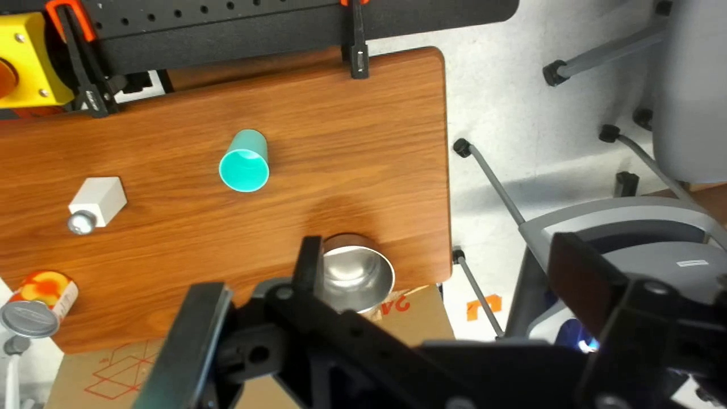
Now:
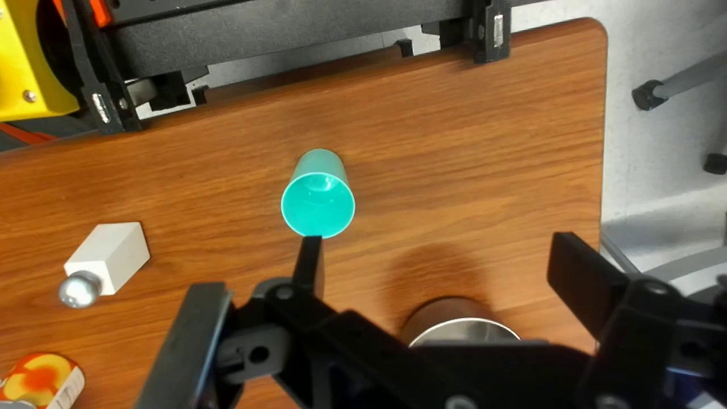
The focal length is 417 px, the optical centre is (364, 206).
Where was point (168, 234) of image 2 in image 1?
[140, 186]
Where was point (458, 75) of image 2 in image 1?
[344, 83]
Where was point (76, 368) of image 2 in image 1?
[71, 282]
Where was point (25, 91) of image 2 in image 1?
[40, 89]
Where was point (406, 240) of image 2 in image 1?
[313, 193]
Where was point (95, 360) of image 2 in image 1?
[85, 277]
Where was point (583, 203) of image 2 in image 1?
[435, 171]
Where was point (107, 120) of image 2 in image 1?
[97, 109]
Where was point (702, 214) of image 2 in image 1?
[596, 175]
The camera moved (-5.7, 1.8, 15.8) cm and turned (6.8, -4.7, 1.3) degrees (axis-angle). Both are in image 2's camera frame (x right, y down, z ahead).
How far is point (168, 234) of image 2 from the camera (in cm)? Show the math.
Match in image 1: (140, 186)
Lens distortion: small
With the camera's turn undone = (140, 186) rotated by (-6.8, 4.7, -1.3) degrees = (182, 240)
Parallax in x = 182 - 168 = 14 px
Pixels from centre = 182 - 364 = -182 px
Depth = (focal length * move right - pixels from centre * move ahead) / parallax = (417 * (-5.7) - (-182) * 15.8) / 14 = (-2376.9 - (-2875.6)) / 14 = 498.7 / 14 = 35.6 cm
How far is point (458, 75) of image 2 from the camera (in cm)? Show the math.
Match in image 1: (344, 83)
Lens distortion: small
With the camera's turn undone = (344, 83) rotated by (-6.8, 4.7, -1.3) degrees = (376, 135)
Parallax in x = 376 - 458 = -82 px
Pixels from centre = 376 - 364 = 12 px
Depth = (focal length * move right - pixels from centre * move ahead) / parallax = (417 * (-5.7) - 12 * 15.8) / (-82) = (-2376.9 - 189.6) / (-82) = -2566.5 / (-82) = 31.3 cm
